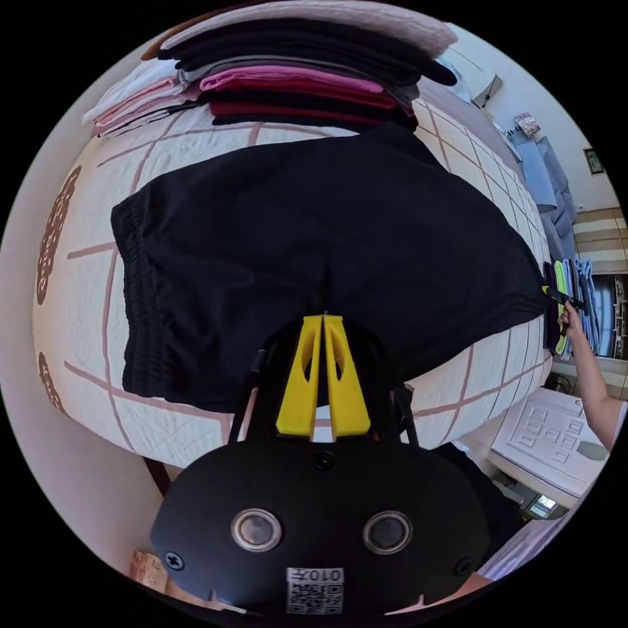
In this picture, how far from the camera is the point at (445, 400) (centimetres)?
23.2 cm

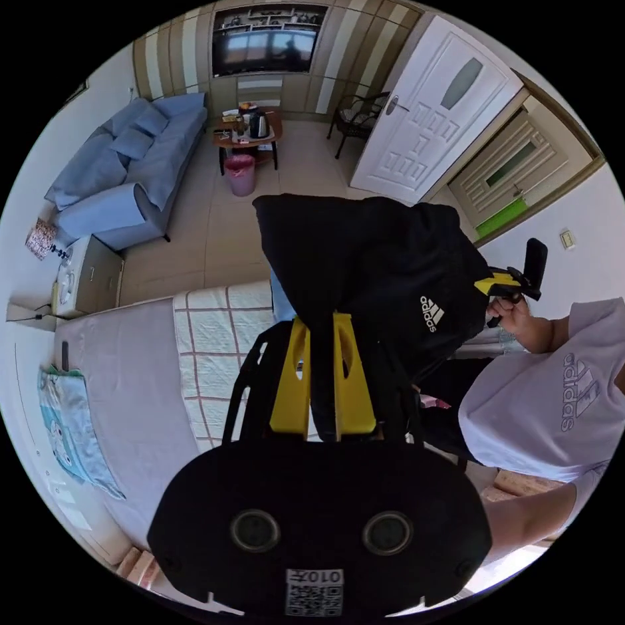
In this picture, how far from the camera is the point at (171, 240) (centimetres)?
124.9 cm

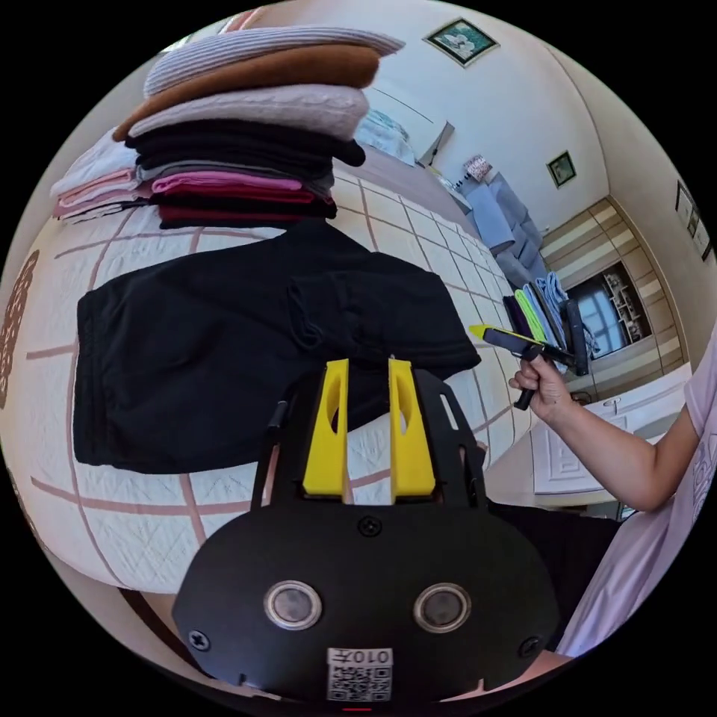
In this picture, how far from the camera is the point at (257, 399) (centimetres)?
20.2 cm

